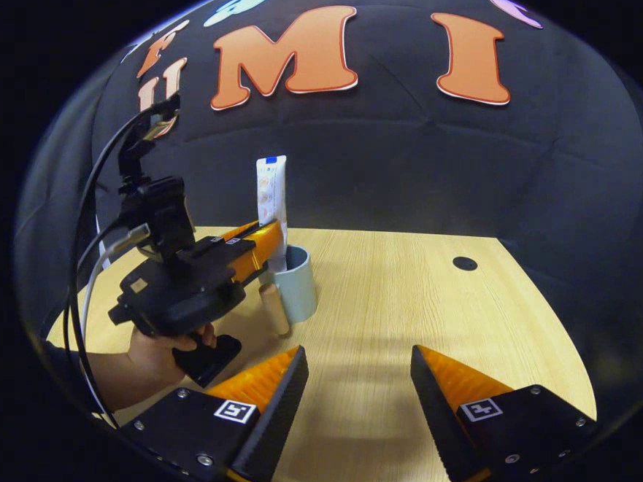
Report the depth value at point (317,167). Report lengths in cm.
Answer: 50.3 cm
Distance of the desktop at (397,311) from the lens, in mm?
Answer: 308 mm
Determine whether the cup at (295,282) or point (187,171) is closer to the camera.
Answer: The cup at (295,282)
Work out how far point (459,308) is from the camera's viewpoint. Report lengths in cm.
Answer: 29.1 cm
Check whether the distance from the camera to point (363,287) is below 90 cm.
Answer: Yes
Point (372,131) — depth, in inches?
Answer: 16.5 in
